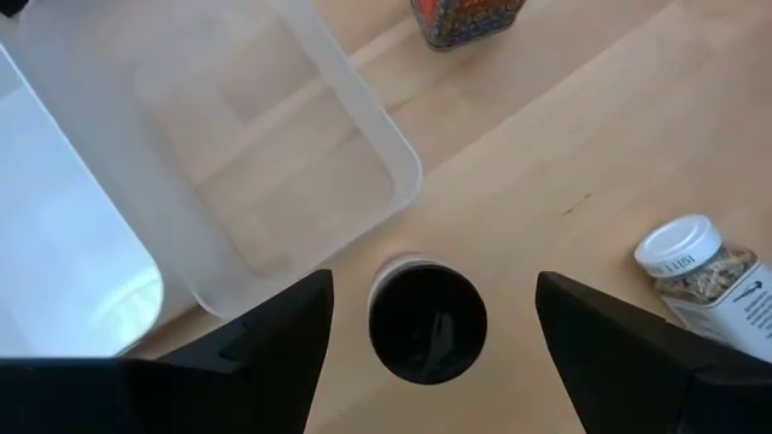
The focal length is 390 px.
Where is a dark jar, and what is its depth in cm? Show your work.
Pixel: (427, 324)
Edge pixels: (398, 375), (451, 269)
Apparent size = √((451 - 398)² + (375 - 269)²) = 119 px
Real size ≈ 4.4 cm
Depth = focal length × real size / apparent size = 390 × 4.4 / 119 = 14.4 cm
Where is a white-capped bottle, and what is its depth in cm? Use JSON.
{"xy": [712, 280], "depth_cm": 22.1}
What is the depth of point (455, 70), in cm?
26.6
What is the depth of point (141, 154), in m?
0.26
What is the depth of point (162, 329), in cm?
25.5
